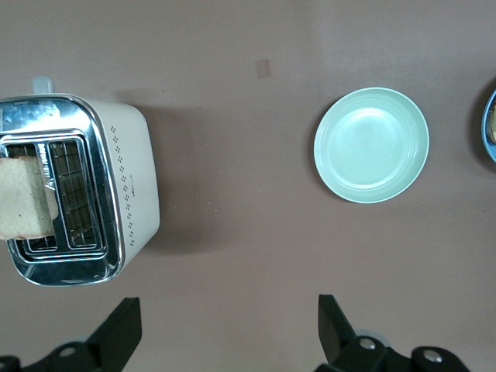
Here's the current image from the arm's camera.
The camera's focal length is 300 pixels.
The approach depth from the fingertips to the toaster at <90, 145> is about 8.1 inches.
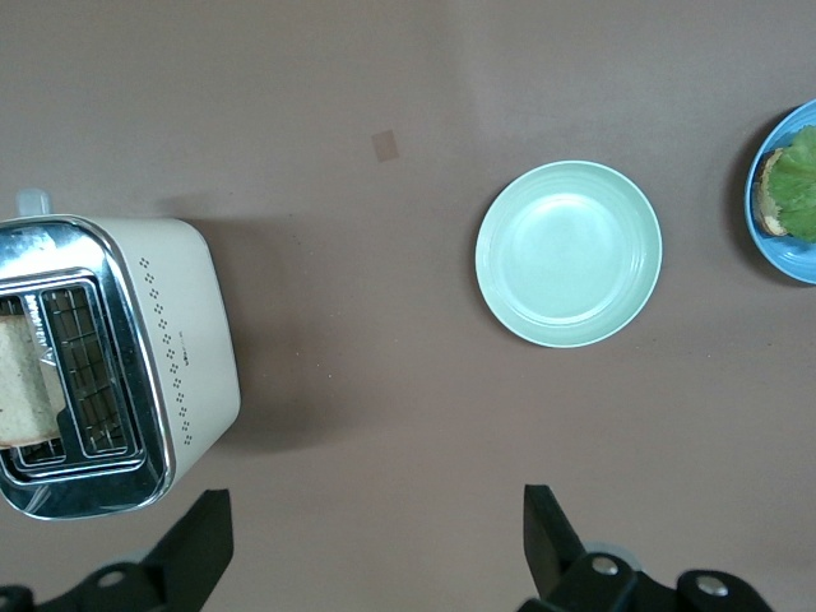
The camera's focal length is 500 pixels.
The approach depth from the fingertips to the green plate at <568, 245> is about 15.3 inches.
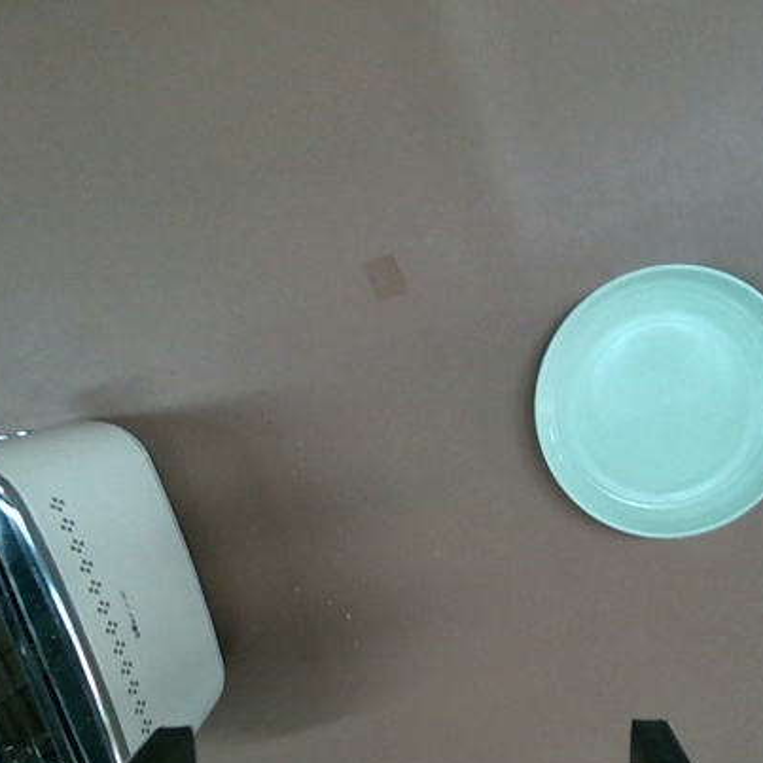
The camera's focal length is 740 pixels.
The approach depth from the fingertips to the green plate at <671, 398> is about 15.5 inches.
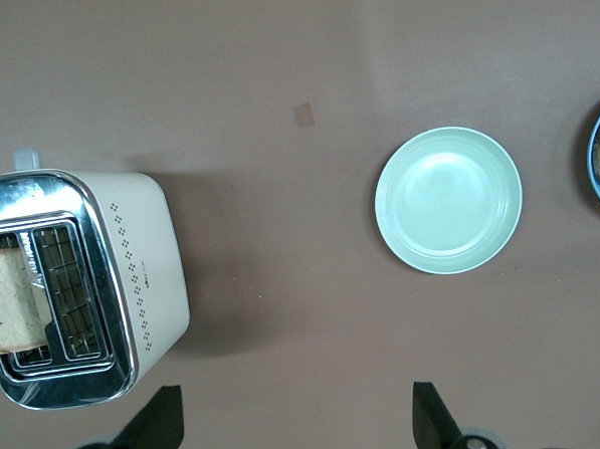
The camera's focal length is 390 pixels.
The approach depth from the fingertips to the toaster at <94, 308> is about 9.0 inches.
